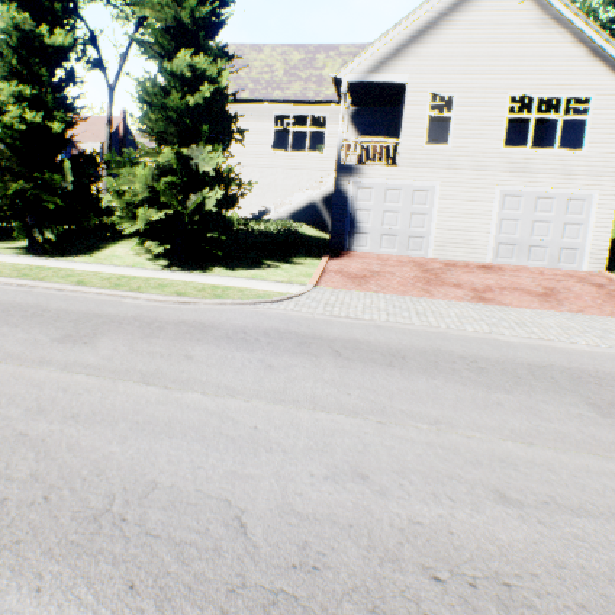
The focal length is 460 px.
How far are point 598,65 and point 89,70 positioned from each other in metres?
34.5

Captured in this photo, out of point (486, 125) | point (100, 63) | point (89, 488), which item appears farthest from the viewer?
point (100, 63)

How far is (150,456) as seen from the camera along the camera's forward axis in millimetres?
4534

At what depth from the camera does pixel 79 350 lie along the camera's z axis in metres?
7.03

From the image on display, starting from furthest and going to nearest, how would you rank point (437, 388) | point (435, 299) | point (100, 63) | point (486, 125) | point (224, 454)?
point (100, 63)
point (486, 125)
point (435, 299)
point (437, 388)
point (224, 454)

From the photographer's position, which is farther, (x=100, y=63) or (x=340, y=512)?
(x=100, y=63)

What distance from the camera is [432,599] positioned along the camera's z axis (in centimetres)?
334

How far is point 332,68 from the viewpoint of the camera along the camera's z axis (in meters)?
24.4

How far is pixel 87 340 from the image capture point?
7.51 meters

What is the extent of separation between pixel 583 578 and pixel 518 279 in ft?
45.5

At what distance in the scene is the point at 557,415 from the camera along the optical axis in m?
6.38

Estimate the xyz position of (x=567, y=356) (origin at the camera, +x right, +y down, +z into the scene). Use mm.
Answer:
(4673, 821, 8964)

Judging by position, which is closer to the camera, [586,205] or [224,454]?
[224,454]

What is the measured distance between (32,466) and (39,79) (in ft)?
48.3

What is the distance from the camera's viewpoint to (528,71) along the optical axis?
16810 millimetres

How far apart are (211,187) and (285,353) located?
833 cm

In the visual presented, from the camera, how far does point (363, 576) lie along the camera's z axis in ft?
11.3

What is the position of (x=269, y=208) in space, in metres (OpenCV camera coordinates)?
(-1.96, -4.99, 22.57)

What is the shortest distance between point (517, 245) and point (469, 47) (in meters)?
7.68

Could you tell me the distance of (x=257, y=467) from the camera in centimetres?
454

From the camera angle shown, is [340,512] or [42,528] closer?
[42,528]

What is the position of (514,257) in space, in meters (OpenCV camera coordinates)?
(7.86, -2.02, 18.41)

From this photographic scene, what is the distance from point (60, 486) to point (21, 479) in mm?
373
